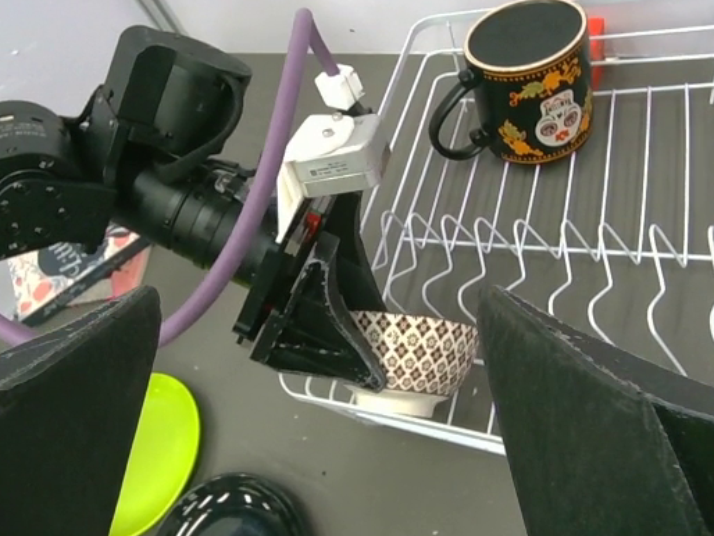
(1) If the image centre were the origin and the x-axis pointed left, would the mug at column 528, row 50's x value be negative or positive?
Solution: negative
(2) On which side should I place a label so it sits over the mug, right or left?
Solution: right
